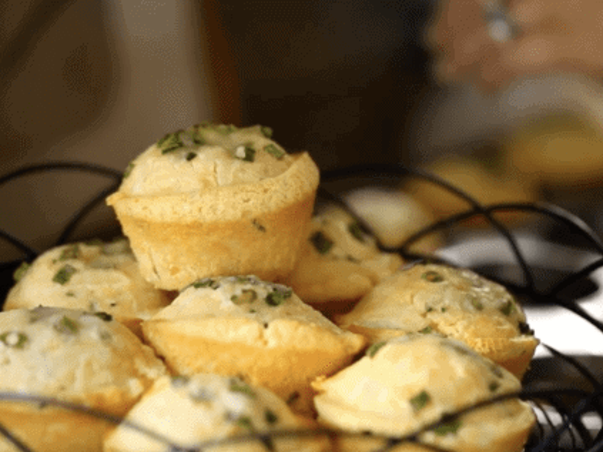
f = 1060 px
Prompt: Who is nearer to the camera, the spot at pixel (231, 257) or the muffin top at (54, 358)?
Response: muffin top at (54, 358)

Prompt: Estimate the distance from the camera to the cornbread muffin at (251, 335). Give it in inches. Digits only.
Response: 13.5

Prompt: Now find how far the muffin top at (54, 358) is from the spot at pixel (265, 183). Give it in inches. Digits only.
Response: 3.9

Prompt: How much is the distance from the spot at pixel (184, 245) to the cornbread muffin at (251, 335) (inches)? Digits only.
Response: 2.3

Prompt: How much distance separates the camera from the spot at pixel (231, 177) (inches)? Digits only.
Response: 15.0

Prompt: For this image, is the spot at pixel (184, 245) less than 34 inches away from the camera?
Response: Yes.

